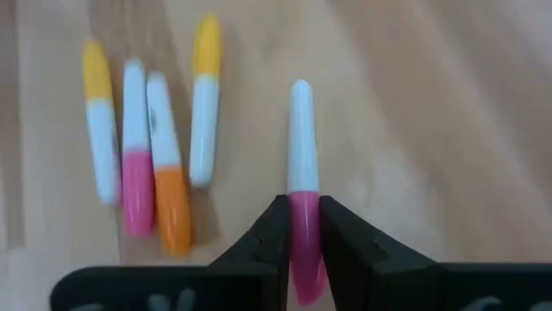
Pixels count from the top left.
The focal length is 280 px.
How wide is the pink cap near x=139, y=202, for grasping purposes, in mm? 13 mm.
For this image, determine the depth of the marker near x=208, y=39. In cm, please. 14.0 cm.
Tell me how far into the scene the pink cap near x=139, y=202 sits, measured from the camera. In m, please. 0.118 m.
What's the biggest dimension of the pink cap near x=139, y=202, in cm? 3.7 cm.
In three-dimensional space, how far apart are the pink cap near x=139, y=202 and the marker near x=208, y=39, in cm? 8.5 cm.
